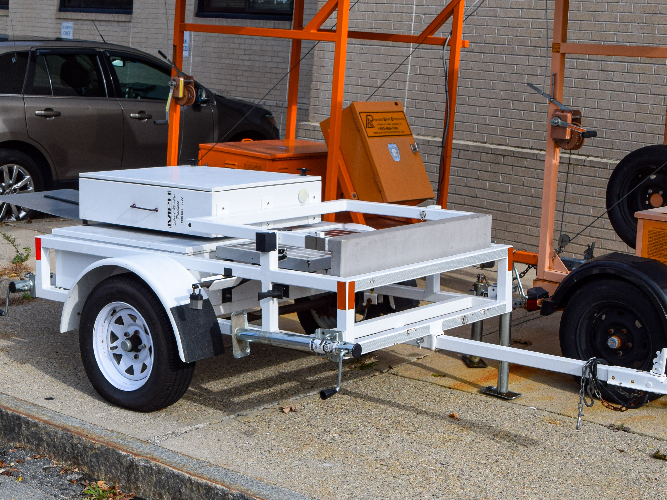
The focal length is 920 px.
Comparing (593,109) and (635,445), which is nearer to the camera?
(635,445)

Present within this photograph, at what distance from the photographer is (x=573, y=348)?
17.1 ft

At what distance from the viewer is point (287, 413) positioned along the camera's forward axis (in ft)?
15.5

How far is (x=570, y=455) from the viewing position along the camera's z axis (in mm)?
4247

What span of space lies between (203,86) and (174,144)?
7.21 feet

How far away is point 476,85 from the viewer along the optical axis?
9.18 meters

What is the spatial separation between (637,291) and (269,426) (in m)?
2.06

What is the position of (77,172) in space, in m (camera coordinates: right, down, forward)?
(-2.69, -0.81, 9.70)

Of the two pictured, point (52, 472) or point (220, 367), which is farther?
point (220, 367)

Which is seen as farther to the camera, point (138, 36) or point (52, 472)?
point (138, 36)

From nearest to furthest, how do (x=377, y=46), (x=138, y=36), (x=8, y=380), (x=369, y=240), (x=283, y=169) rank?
1. (x=369, y=240)
2. (x=8, y=380)
3. (x=283, y=169)
4. (x=377, y=46)
5. (x=138, y=36)

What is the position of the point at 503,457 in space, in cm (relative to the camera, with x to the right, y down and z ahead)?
(77, 94, 420)

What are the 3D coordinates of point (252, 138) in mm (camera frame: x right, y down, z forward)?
(-975, -1345, 11105)

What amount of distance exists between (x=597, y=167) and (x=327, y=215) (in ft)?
10.1

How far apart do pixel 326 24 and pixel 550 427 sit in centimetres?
759

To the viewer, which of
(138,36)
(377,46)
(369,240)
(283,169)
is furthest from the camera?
(138,36)

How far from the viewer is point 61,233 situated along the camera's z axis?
5134 mm

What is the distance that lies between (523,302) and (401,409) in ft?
3.31

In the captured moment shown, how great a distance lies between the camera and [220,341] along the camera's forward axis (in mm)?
4424

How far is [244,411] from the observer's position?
15.6 feet

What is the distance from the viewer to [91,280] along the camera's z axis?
493 centimetres

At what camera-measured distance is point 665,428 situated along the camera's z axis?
4.66m

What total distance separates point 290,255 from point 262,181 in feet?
2.09
